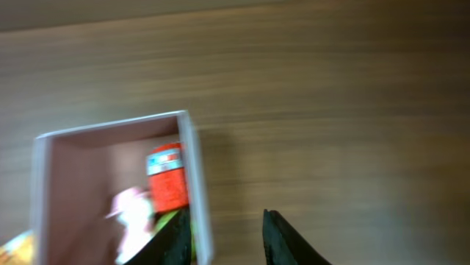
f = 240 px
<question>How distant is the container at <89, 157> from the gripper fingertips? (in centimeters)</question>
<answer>The gap is 37.5 centimeters.</answer>
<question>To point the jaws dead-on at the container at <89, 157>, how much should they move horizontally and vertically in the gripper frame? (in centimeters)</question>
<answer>The gripper should go 23.7 centimeters to the left and 12.9 centimeters down.</answer>
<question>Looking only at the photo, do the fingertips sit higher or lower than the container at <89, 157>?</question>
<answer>The fingertips are lower in the photo.</answer>
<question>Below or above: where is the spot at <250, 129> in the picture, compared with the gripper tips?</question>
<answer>In the picture, the spot at <250, 129> is above the gripper tips.</answer>
